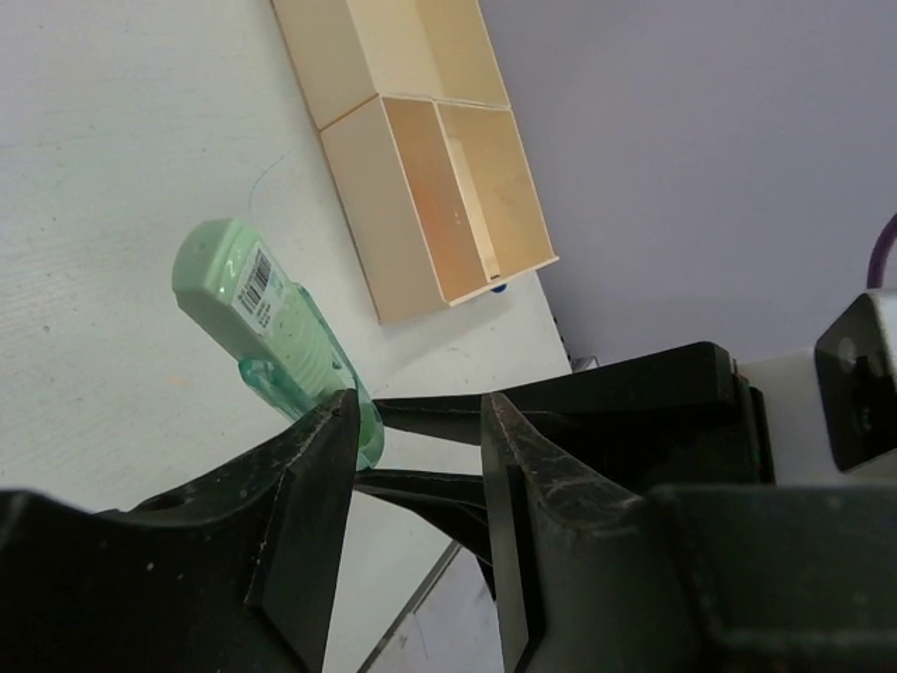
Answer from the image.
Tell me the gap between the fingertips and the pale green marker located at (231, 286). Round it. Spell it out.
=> six centimetres
